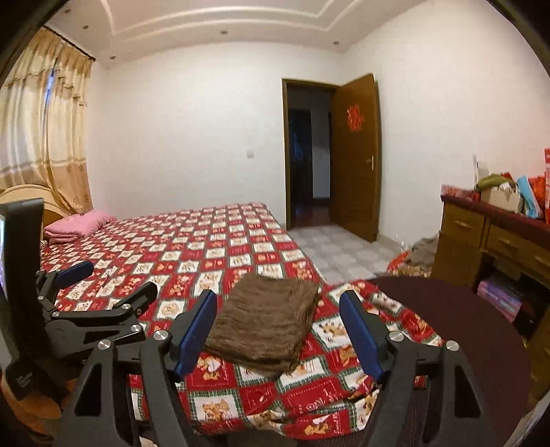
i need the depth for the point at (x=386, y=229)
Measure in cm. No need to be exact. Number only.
205
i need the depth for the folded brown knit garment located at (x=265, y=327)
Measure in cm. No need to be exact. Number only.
39
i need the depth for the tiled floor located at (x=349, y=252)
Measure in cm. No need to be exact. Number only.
209
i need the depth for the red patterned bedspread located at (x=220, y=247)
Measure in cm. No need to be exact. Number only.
81
